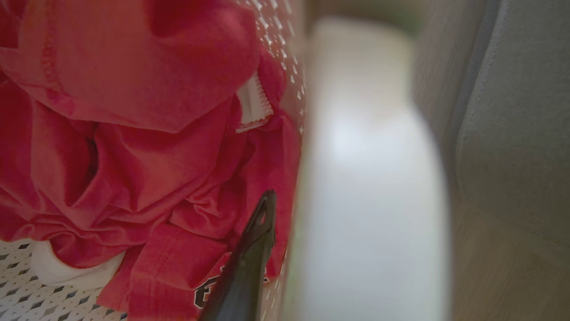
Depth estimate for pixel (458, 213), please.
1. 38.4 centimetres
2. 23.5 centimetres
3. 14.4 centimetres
2

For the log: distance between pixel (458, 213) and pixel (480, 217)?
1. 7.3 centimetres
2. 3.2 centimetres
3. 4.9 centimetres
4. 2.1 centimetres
4

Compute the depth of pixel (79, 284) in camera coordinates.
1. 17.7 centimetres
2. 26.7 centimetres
1

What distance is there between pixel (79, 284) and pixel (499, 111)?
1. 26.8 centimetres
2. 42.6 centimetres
2

